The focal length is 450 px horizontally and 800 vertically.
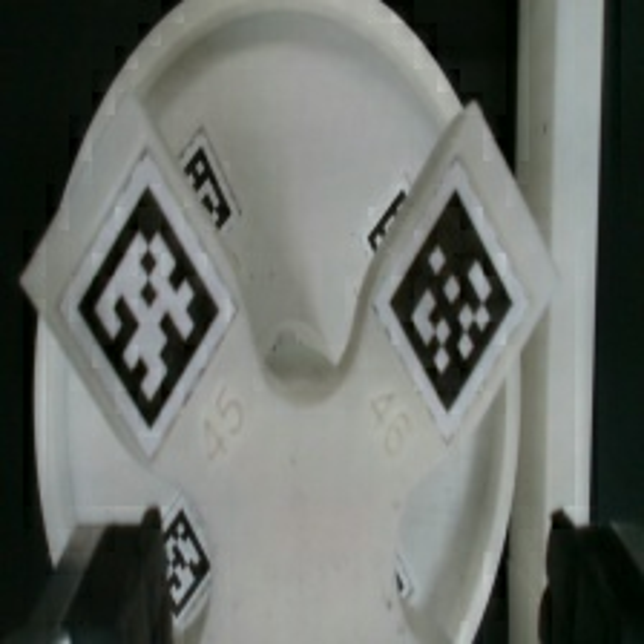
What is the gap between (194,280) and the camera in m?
0.092

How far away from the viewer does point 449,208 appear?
0.319 ft

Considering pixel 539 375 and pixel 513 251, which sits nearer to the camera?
pixel 513 251

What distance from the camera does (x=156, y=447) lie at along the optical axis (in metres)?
0.093

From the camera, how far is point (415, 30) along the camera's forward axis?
0.205 metres

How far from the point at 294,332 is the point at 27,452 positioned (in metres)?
0.119

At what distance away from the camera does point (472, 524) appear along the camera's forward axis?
0.209m

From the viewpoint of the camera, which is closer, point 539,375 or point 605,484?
point 539,375

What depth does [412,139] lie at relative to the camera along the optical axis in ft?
0.664

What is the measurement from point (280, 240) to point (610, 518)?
0.181 m

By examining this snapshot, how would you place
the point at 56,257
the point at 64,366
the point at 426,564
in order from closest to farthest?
1. the point at 56,257
2. the point at 64,366
3. the point at 426,564

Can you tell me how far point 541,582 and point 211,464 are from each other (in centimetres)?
15.8

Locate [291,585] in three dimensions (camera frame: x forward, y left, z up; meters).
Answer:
(0.097, 0.007, -0.032)

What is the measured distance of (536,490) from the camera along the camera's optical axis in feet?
0.644

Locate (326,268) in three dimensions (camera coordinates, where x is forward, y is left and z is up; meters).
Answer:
(0.203, 0.000, 0.012)

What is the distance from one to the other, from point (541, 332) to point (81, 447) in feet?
0.642

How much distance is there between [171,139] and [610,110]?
20.2cm

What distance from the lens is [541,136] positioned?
0.191m

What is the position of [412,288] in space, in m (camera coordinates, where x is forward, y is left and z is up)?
(0.097, -0.018, 0.003)

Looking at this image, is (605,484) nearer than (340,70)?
No

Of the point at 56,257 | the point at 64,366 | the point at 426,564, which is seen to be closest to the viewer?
the point at 56,257

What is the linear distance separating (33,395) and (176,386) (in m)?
0.142

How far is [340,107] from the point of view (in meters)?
0.199
